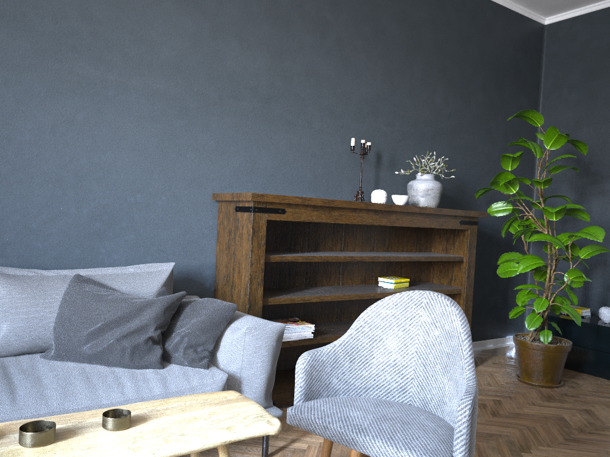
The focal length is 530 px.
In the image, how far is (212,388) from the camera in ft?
6.81

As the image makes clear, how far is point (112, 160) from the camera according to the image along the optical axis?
2710mm

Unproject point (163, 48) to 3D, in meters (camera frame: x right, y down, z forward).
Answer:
(-0.76, -1.01, 2.83)

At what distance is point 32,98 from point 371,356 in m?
1.95

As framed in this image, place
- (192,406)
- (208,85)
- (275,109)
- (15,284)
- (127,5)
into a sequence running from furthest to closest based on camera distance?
(275,109), (208,85), (127,5), (15,284), (192,406)

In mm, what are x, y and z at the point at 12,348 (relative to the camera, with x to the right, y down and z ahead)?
(-1194, 457, 2153)

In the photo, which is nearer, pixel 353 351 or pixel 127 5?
pixel 353 351

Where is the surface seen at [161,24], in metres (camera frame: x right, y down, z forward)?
(-0.76, -1.14, 2.81)

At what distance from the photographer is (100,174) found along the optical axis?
8.79 feet

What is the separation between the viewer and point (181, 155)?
2.92 m

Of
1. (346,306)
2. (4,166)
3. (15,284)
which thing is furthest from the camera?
(346,306)

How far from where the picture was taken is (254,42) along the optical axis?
3.14 metres

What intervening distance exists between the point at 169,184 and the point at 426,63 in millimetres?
2230

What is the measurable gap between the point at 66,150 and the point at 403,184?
2324 millimetres

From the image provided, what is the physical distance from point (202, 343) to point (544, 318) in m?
2.47

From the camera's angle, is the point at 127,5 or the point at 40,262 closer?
the point at 40,262

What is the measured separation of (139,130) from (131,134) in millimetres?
47

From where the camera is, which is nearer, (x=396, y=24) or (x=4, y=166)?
(x=4, y=166)

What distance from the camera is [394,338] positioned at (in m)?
1.95

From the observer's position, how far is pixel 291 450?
239cm

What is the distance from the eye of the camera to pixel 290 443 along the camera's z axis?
2.47 metres

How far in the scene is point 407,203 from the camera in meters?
3.96

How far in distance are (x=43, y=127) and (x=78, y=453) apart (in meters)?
1.90
